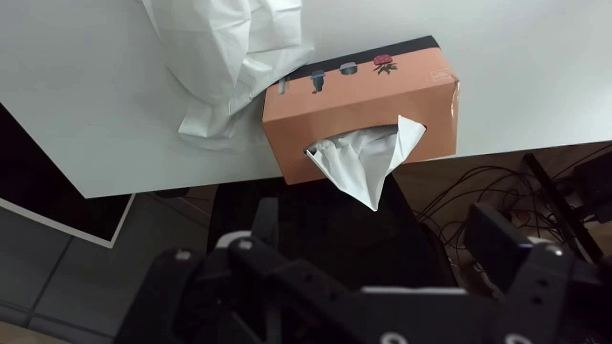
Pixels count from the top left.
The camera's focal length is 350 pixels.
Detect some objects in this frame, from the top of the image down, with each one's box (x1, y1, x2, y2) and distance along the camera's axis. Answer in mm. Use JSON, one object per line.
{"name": "white tissue", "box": [142, 0, 313, 140], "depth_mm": 432}
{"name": "white plastic bag", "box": [179, 46, 312, 138], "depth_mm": 471}
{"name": "white tissue", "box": [306, 116, 426, 211], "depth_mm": 414}

